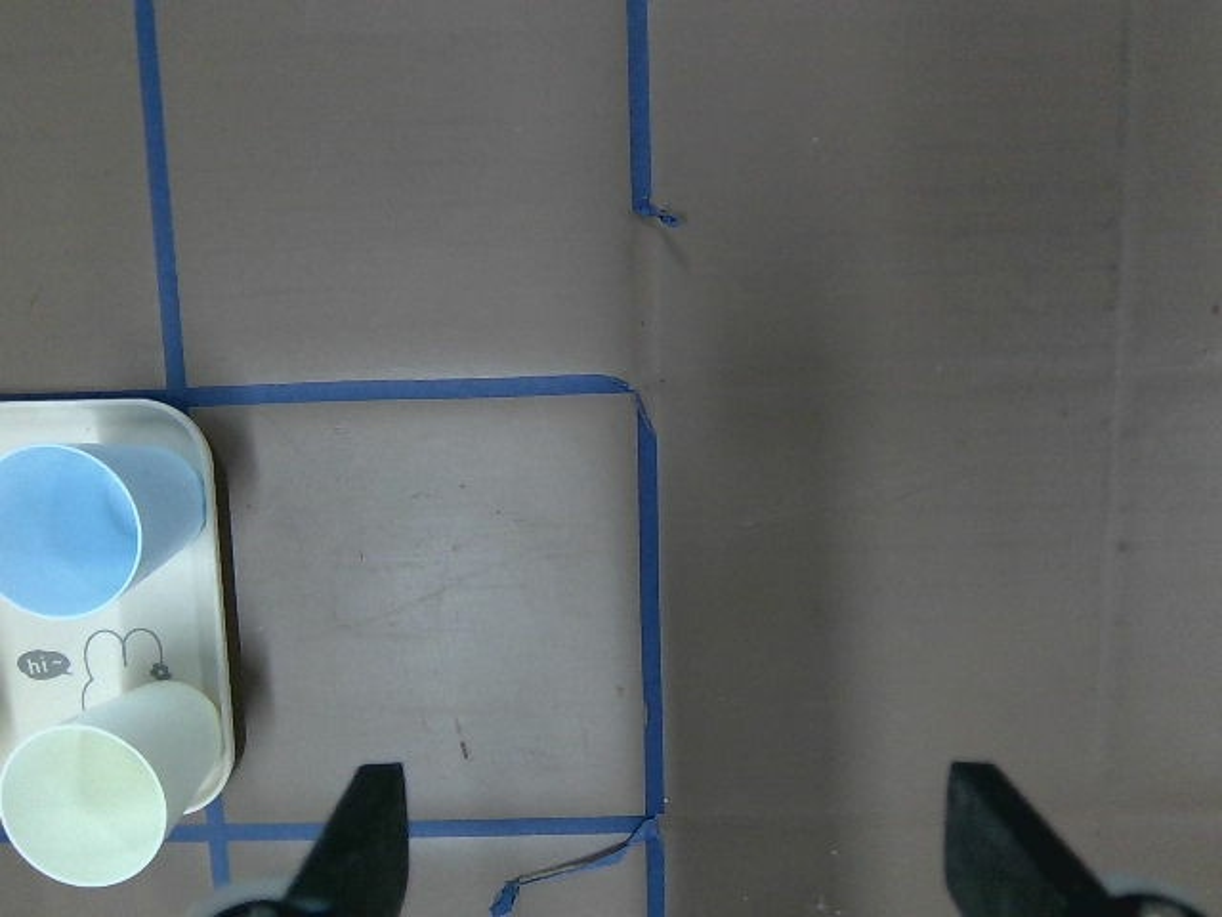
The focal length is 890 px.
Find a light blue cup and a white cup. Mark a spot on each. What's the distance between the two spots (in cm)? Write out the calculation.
Light blue cup: at (96, 516), depth ≈ 45.3 cm
White cup: at (96, 791), depth ≈ 45.0 cm
Difference across the image ≈ 14.0 cm
Depth difference = 45.3 - 45.0 = 0.3 cm
Straight-line distance = sqrt(difference across the image^2 + depth difference^2) = sqrt(14.0^2 + 0.3^2) = 14.0 cm
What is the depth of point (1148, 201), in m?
0.436
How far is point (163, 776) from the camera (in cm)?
40.1
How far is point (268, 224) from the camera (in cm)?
44.3
